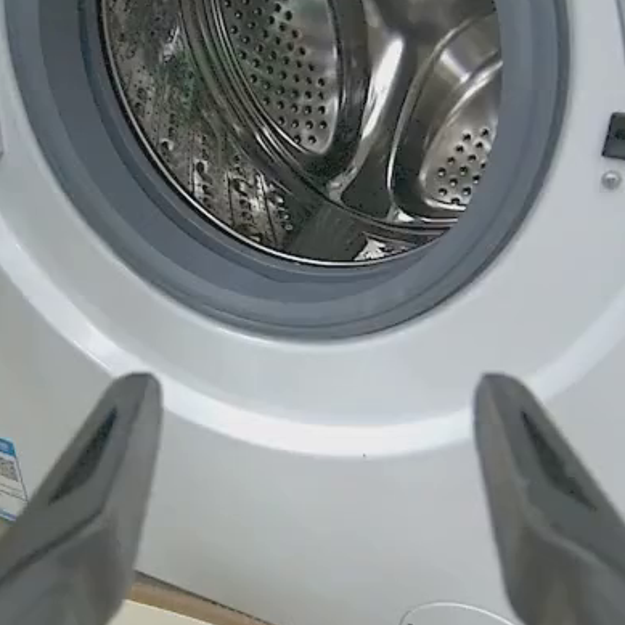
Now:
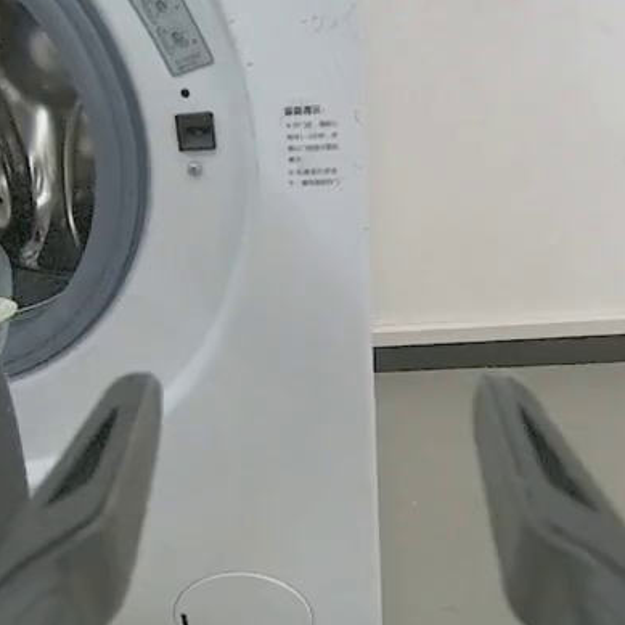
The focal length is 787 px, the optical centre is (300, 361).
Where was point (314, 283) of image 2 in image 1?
out of view
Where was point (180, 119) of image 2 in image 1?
[616, 118]
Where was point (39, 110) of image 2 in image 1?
[395, 39]
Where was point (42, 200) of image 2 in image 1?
[367, 132]
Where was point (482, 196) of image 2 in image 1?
out of view
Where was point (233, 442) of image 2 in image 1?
hidden
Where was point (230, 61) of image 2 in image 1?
out of view
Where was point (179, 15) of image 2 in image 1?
out of view
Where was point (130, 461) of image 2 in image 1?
on the gripper
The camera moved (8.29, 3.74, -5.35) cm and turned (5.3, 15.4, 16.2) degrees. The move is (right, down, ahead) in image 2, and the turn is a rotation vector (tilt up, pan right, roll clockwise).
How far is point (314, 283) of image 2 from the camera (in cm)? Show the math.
Match in image 1: out of view, so can't triangulate
Depth ~ 48.2 cm
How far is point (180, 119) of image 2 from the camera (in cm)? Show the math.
Match in image 1: (616, 118)
Lens distortion: small
With the camera's turn undone = (616, 118) rotated by (-5.3, -15.4, -16.2) degrees = (325, 163)
Parallax in x = 325 - 180 = 145 px
Pixels from centre = 325 - 300 = 25 px
Depth = (focal length * move right - pixels from centre * move ahead) / parallax = (787 * 8.29 - 25 * (-5.35)) / 145 = (6524.23 - (-133.75)) / 145 = 6657.98 / 145 = 45.9 cm
